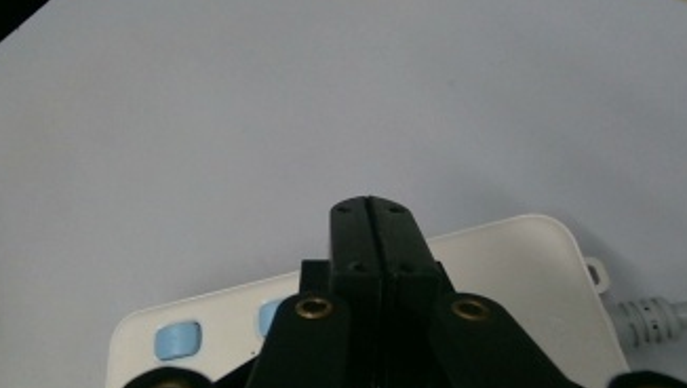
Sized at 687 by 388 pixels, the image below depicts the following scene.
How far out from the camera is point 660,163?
6.42 inches

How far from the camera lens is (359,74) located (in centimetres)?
22.6

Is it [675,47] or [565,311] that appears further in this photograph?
[675,47]

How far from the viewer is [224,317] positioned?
0.522 ft

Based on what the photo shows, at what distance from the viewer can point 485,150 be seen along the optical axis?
7.34 inches

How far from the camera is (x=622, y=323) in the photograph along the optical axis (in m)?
0.131

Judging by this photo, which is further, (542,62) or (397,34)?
(397,34)

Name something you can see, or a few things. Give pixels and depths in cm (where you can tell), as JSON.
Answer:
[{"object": "blue switches", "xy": [175, 338], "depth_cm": 16.0}, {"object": "grey cord", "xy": [685, 317]}]

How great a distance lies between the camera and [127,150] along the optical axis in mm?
260

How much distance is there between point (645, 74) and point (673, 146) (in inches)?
1.26

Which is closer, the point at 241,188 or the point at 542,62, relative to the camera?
the point at 542,62

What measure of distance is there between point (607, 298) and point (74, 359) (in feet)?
0.737

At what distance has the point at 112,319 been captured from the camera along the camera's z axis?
0.211m

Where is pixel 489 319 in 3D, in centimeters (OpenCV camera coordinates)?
(2.2, 1.9, 7.0)

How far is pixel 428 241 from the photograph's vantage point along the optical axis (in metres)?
0.149

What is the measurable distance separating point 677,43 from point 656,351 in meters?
0.116

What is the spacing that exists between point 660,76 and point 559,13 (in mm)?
50

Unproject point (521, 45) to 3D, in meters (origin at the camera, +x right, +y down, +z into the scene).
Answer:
(0.077, -0.064, 0.203)
